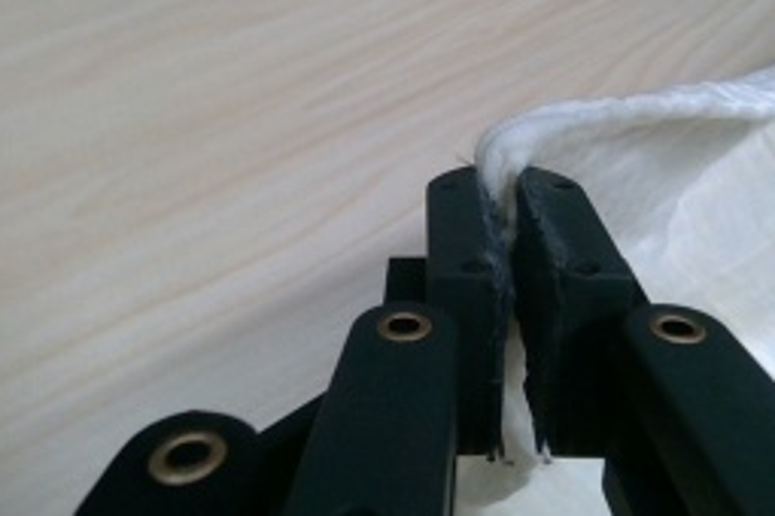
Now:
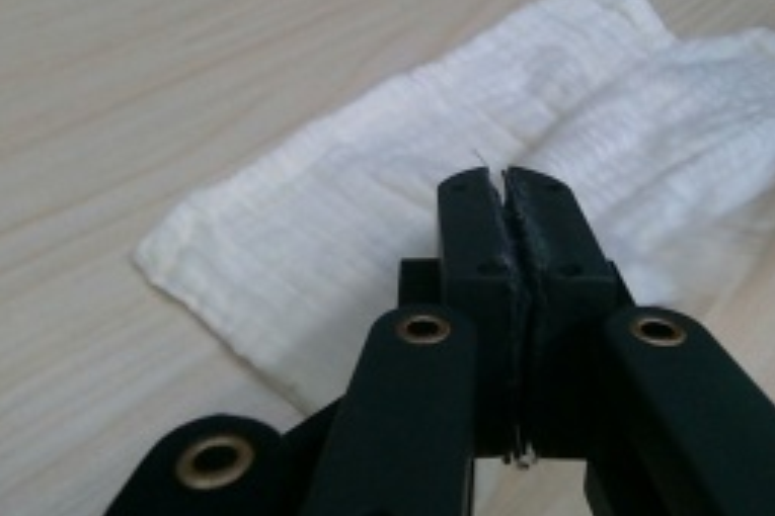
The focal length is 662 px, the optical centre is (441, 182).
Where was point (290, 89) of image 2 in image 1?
[411, 163]
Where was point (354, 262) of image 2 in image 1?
hidden
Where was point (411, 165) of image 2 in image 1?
hidden
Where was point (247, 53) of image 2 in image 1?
[368, 120]
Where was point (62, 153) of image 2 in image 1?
[188, 228]
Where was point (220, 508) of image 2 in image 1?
on the gripper
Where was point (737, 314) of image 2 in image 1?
out of view
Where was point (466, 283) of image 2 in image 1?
on the gripper
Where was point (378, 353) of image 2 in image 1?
on the gripper
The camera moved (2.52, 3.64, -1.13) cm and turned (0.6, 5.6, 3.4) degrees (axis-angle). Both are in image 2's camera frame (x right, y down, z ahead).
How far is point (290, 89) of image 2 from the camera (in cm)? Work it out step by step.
In image 1: (411, 163)
Lens distortion: small
Without the rotation = (411, 163) rotated by (-0.6, -5.6, -3.4) degrees = (345, 174)
Disparity in y = 174 - 89 = 85 px
Pixels from centre = 174 - 182 = -8 px
Depth = (focal length * move down - pixels from centre * move ahead) / disparity = (662 * 3.64 - (-8) * (-1.13)) / 85 = (2409.68 - 9.04) / 85 = 2400.64 / 85 = 28.2 cm
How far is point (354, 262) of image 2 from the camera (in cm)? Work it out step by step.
In image 1: hidden, so can't triangulate
Depth by eye: about 23.4 cm
